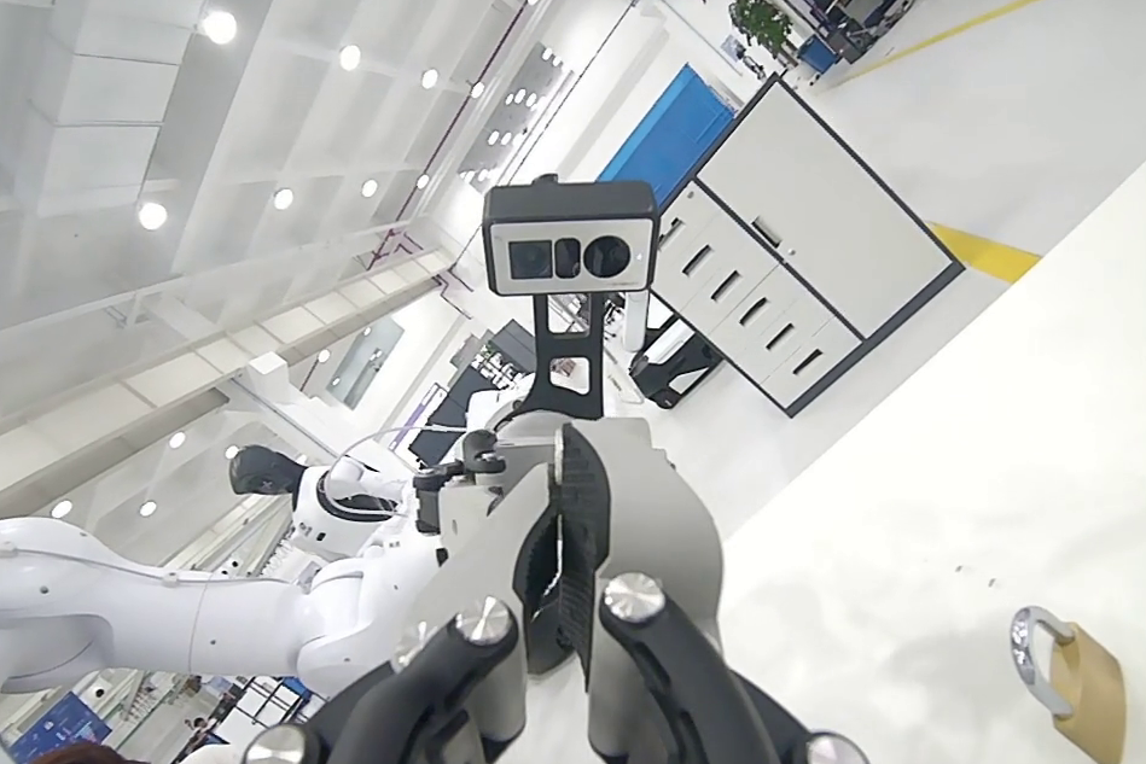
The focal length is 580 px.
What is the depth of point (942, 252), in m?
1.894
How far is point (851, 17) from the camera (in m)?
5.107
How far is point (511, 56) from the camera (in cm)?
607.1
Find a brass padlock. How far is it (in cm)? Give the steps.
Position in the image: (1085, 683)
Endpoints: (1025, 607), (1123, 746)
Apparent size = √((1123 − 1025)² + (746 − 607)²) = 170 px
Actual size ≈ 6.4 cm
Depth = focal length × actual size / apparent size = 580 × 6.4 / 170 = 21.8 cm
